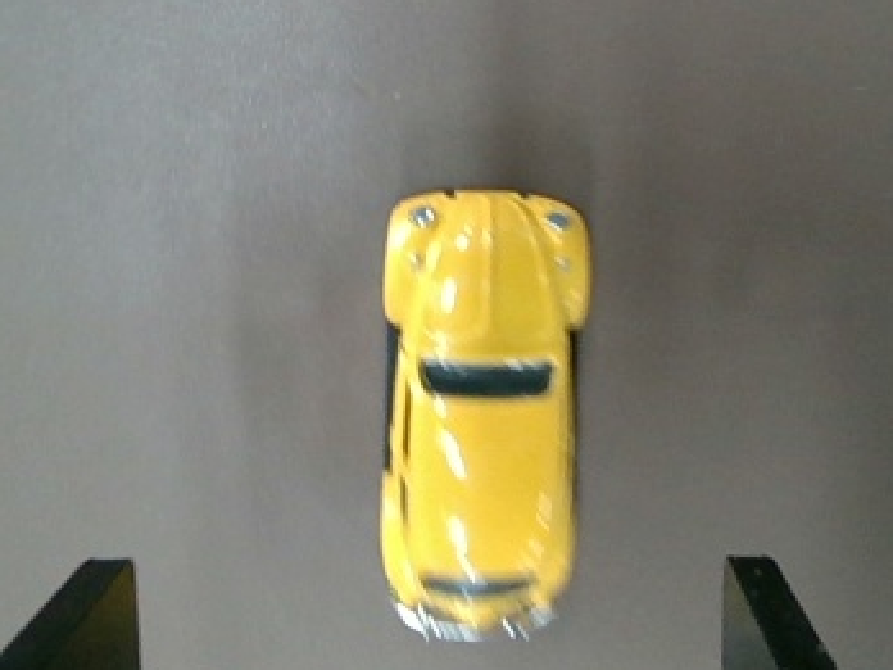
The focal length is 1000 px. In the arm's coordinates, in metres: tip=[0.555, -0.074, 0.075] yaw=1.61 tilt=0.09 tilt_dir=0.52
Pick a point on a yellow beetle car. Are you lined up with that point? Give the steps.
Yellow beetle car: pixel (483, 265)
Going straight down, the gripper lands at: (438, 447)
Error right in the picture ≈ 0.011 m
Error up in the picture ≈ 0.039 m
Picture right, in the arm's axes = (cos(yaw), sin(yaw)) = (cos(1.61), sin(1.61)) = (-0.039, 0.999)
Picture up, in the arm's axes = (-sin(yaw), cos(yaw)) = (-0.999, -0.039)
Move = error right × picture right + error up × picture up = 0.011 × (-0.039, 0.999) + 0.039 × (-0.999, -0.039) = (-0.039, 0.009) m
Goal = tip + move = (0.555, -0.074) + (-0.039, 0.009) = (0.516, -0.065) m
Distance to move = √((-0.039)² + 0.009²) = 0.040 m
Lined up (within 0.02 m)? 0.040 ≥ 0.02, so no
